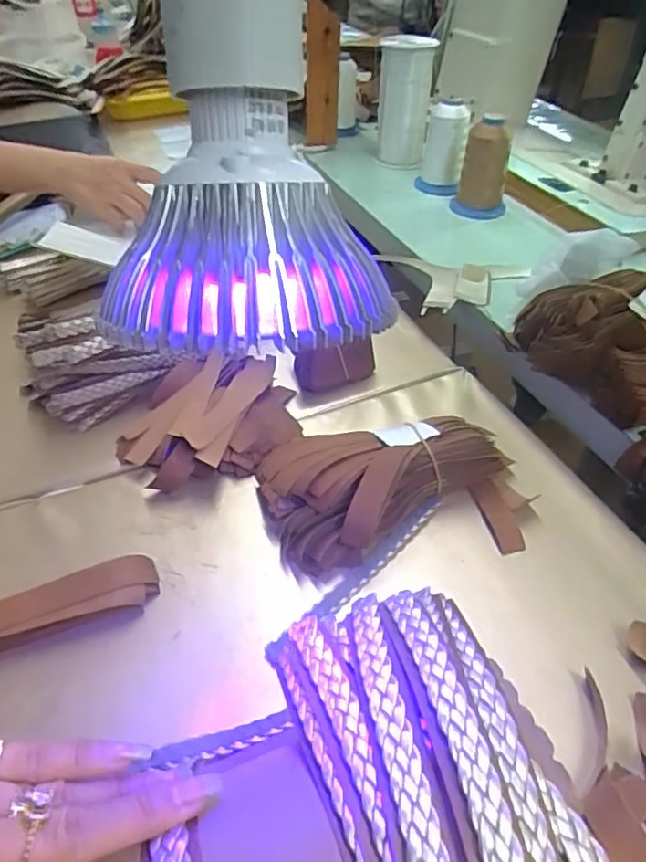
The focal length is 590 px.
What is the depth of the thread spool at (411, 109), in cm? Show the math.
Opposite edges: (411, 34), (390, 166)
True span ~ 18.2 cm
Span in pixels = sqrt((411 - 390)**2 + (166 - 34)**2) = 134 px
Depth = focal length * true span / span in pixels = 590 * 18.2 / 134 = 80.1 cm
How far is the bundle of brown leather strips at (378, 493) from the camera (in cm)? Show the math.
Opposite edges: (274, 532), (532, 500)
True span ~ 18.7 cm
Span in pixels = sqrt((532 - 274)**2 + (532 - 500)**2) = 260 px
Depth = focal length * true span / span in pixels = 590 * 18.7 / 260 = 42.4 cm
